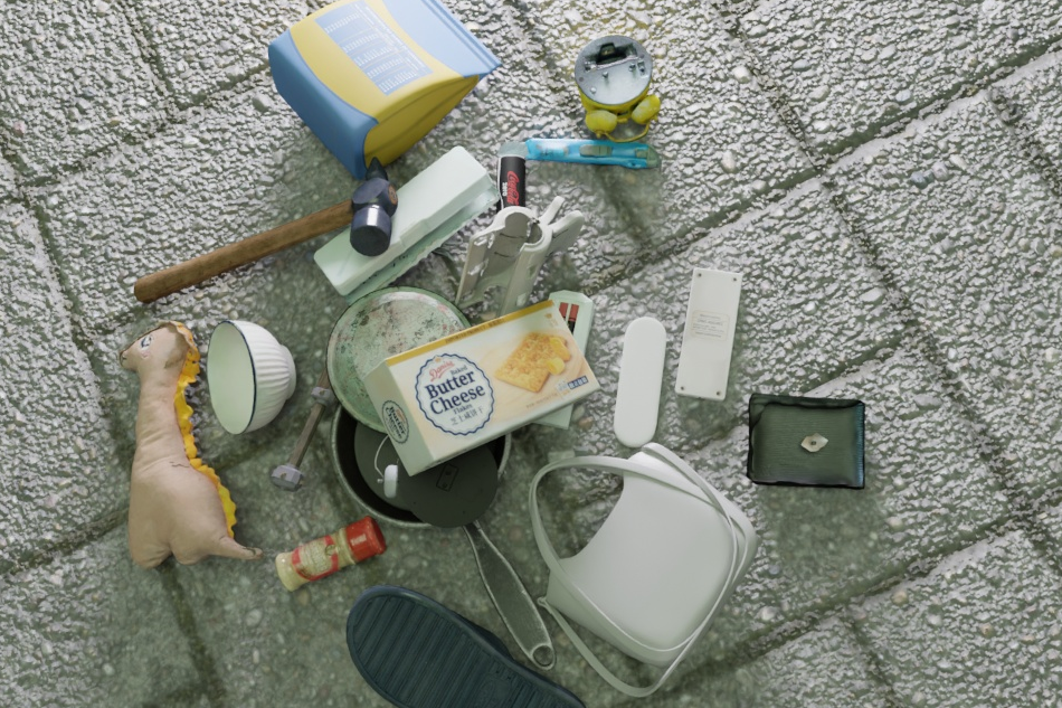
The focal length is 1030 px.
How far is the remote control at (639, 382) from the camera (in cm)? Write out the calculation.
Edges: (647, 317), (632, 448)
Actual size parallel to the image plane ≈ 13.5 cm
Size in the image = sqrt((647 - 632)^2 + (448 - 317)^2) = 132 px
Distance = focal length * actual size / size in the image = 1030 * 13.5 / 132 = 105.3 cm
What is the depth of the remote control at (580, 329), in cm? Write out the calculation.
Edges: (573, 291), (559, 428)
Actual size parallel to the image plane ≈ 14.3 cm
Size in the image = sqrt((573 - 559)^2 + (428 - 291)^2) = 138 px
Distance = focal length * actual size / size in the image = 1030 * 14.3 / 138 = 106.7 cm
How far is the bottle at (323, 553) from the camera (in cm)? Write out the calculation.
Edges: (278, 576), (381, 531)
Actual size parallel to the image plane ≈ 11.4 cm
Size in the image = sqrt((381 - 278)^2 + (576 - 531)^2) = 112 px
Distance = focal length * actual size / size in the image = 1030 * 11.4 / 112 = 104.8 cm
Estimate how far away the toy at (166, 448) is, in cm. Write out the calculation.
Edges: (166, 322), (240, 560)
Actual size parallel to the image plane ≈ 26.0 cm
Size in the image = sqrt((240 - 166)^2 + (560 - 322)^2) = 249 px
Distance = focal length * actual size / size in the image = 1030 * 26.0 / 249 = 107.6 cm
